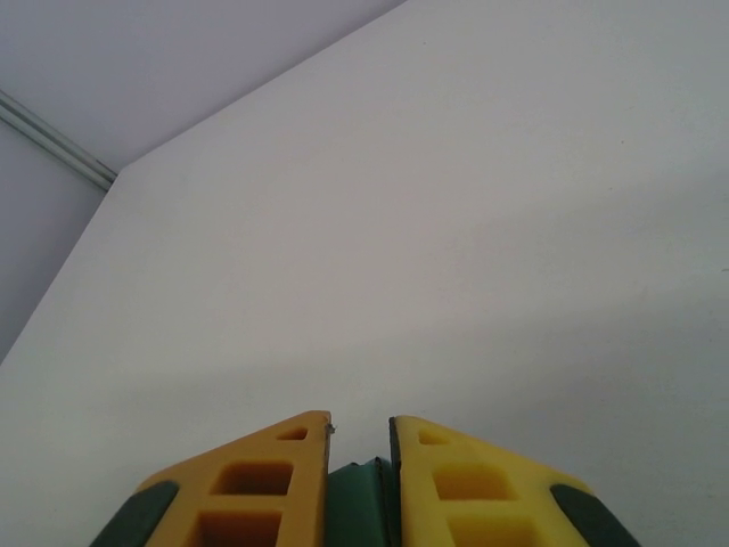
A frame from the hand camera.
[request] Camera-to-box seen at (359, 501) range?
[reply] Roughly 7.4 centimeters.
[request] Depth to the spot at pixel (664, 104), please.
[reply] Roughly 21.8 centimeters.
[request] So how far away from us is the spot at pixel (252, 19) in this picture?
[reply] Roughly 52.5 centimeters.
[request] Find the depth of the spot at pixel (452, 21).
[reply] Roughly 38.2 centimeters.
